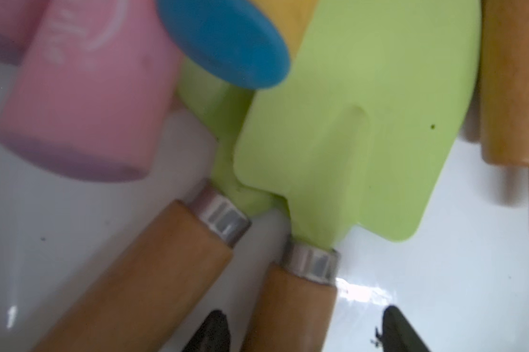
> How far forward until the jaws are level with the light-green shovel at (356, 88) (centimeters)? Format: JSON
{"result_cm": 2.1}
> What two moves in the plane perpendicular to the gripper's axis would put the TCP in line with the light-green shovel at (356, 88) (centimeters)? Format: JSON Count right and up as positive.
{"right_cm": 1.4, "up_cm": 6.1}
